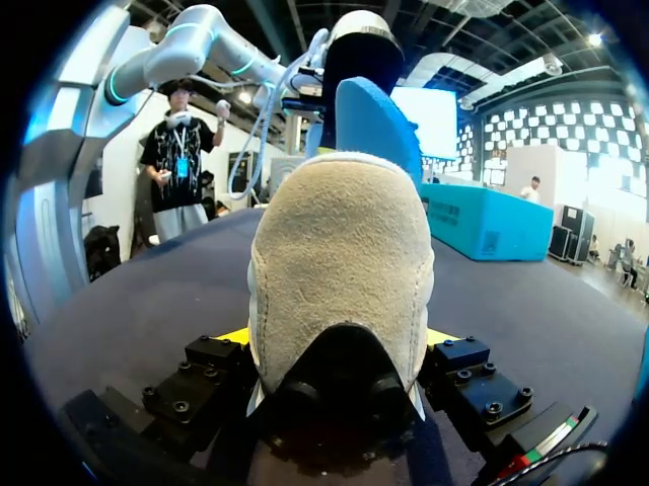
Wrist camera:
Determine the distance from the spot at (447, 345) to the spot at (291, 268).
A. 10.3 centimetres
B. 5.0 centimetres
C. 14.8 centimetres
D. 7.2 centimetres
D. 7.2 centimetres
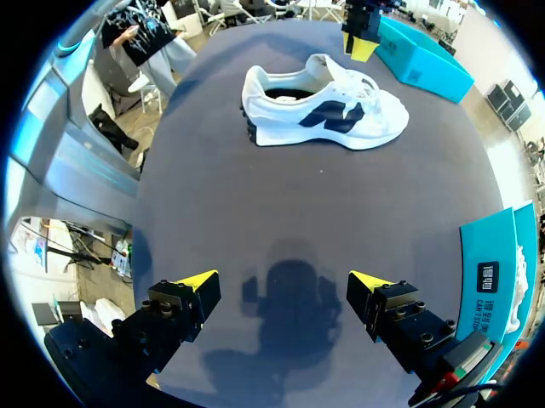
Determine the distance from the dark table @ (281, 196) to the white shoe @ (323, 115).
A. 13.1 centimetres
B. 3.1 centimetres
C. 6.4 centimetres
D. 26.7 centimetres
A. 13.1 centimetres
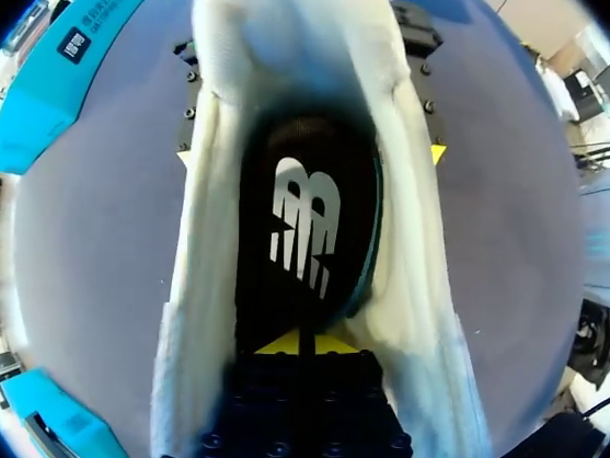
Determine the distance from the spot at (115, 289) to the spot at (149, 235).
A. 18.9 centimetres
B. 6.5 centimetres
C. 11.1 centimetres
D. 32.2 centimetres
B. 6.5 centimetres
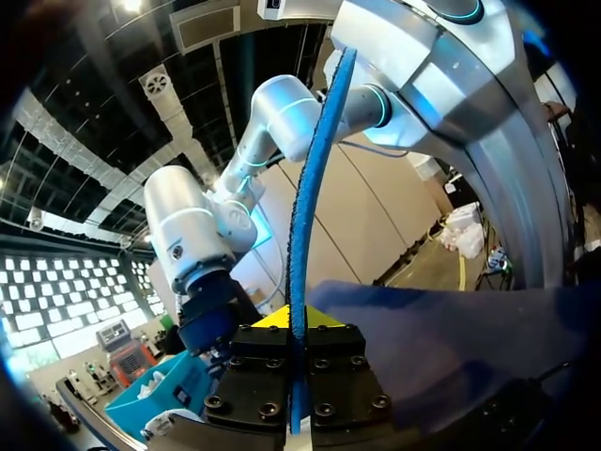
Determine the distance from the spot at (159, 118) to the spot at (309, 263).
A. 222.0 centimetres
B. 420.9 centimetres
B. 420.9 centimetres
